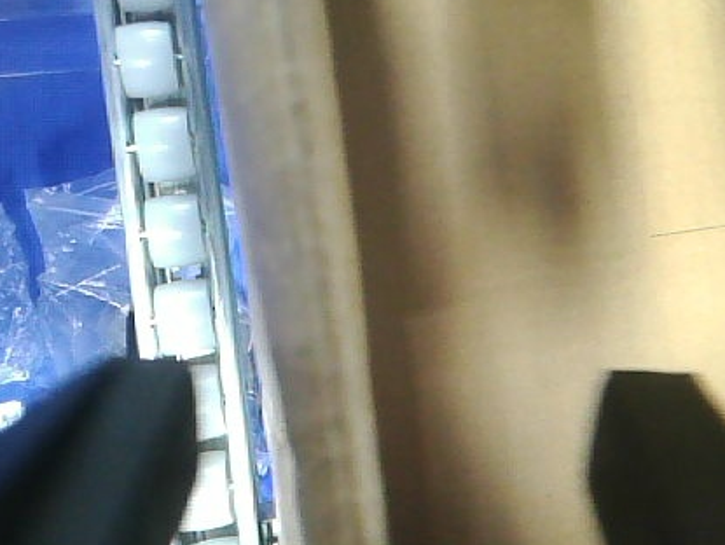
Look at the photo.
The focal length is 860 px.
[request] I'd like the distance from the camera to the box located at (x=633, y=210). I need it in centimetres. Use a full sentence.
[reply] The box located at (x=633, y=210) has a depth from the camera of 32.3 cm.
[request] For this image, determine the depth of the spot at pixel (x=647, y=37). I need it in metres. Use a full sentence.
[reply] In this image, the depth of the spot at pixel (x=647, y=37) is roughly 0.321 m.
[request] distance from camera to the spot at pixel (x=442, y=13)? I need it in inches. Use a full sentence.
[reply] The distance from the camera to the spot at pixel (x=442, y=13) is 12.2 in.
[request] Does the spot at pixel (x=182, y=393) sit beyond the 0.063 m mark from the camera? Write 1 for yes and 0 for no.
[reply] 1
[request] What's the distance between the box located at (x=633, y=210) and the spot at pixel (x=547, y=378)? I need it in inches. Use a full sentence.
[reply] Measured in 3D, the distance from the box located at (x=633, y=210) to the spot at pixel (x=547, y=378) is 2.8 in.
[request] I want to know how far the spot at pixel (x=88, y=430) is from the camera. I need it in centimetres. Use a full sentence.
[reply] The spot at pixel (x=88, y=430) appears at a camera distance of 9.7 cm.
